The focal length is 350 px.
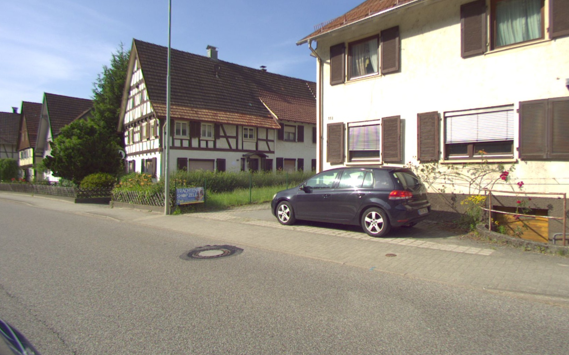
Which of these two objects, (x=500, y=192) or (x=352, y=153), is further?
(x=352, y=153)

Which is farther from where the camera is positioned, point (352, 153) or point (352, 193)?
point (352, 153)

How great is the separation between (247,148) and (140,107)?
760 cm

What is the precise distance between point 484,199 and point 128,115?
25.5m

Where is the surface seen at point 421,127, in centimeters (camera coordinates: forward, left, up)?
(921, -367, 129)

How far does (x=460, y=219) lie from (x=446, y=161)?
1.48 m

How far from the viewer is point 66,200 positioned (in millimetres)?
18131

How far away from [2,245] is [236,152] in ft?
55.7

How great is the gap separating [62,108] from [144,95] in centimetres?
2041

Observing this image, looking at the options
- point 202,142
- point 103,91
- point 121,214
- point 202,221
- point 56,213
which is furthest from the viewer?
point 103,91

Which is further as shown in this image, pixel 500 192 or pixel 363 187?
pixel 363 187

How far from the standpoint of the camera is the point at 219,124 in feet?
75.6

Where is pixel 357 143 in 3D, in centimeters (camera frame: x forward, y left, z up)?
(1081, -229, 102)

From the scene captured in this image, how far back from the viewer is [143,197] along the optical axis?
42.6ft

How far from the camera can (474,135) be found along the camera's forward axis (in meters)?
8.48

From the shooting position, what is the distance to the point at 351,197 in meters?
7.53

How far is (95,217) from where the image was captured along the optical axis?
12120 mm

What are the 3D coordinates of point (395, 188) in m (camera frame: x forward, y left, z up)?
(7.08, -2.28, -0.23)

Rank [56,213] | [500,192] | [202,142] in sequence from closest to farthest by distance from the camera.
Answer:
[500,192] < [56,213] < [202,142]

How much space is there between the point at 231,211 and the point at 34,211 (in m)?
9.04

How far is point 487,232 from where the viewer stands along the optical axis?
7.00m

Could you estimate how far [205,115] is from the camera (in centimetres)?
2307

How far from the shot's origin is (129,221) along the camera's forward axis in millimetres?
11170
